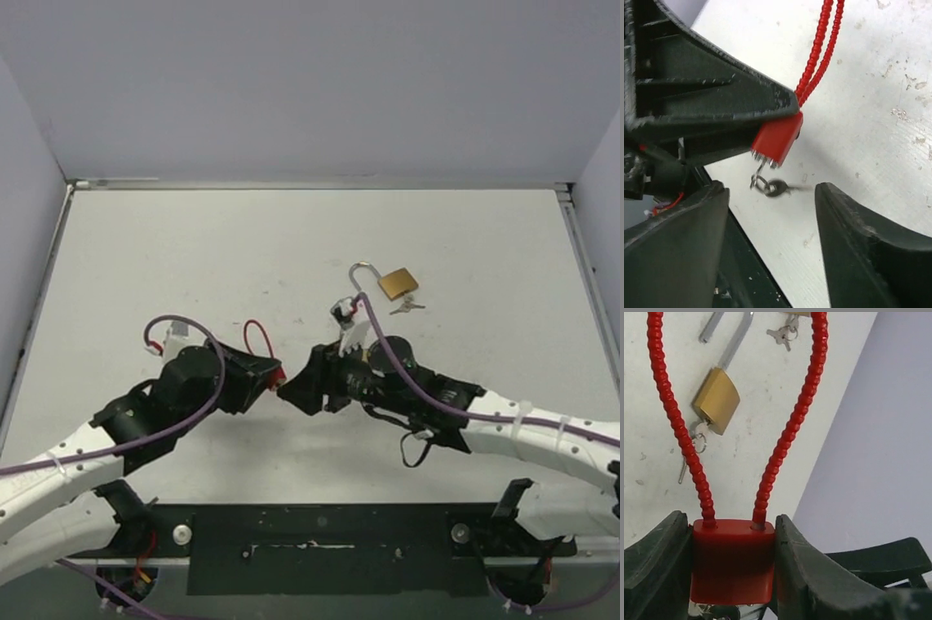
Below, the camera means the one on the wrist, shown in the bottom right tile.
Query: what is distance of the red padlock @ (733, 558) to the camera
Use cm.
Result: 13.4 cm
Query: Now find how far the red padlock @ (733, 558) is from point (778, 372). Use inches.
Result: 15.0 in
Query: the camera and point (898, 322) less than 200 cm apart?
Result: Yep
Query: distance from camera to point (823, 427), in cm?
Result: 74.9 cm
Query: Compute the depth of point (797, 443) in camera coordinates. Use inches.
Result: 25.2 in
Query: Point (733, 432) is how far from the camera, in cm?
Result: 42.2 cm
